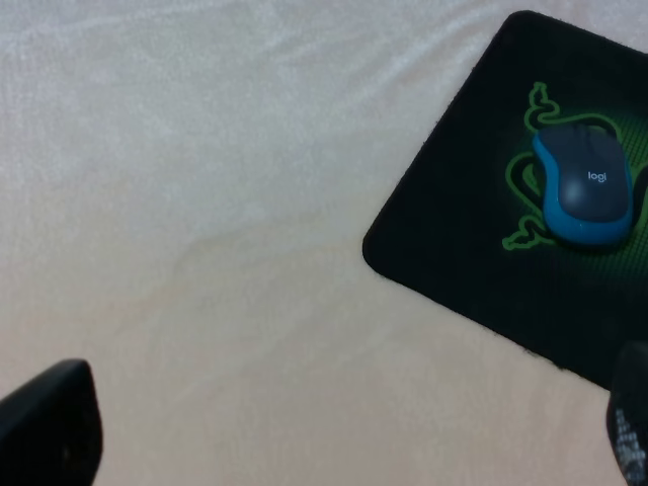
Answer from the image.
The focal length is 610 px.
* **camera depth of the mouse @ (581, 171) (cm):** 37.6
* **the mouse @ (581, 171) side relative to gripper (left/right):** right
